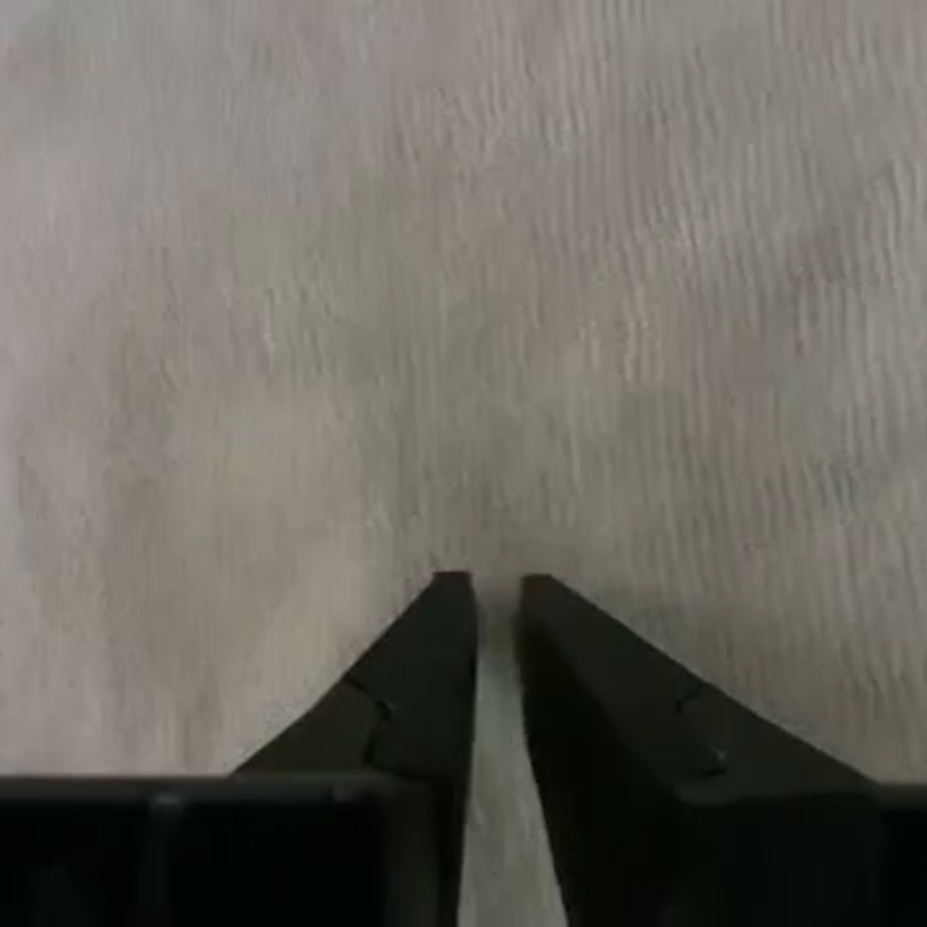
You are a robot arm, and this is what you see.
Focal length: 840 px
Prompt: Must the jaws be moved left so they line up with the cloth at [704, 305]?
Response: Nope

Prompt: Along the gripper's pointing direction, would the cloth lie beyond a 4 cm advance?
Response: Nope

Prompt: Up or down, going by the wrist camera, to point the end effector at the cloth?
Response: Up

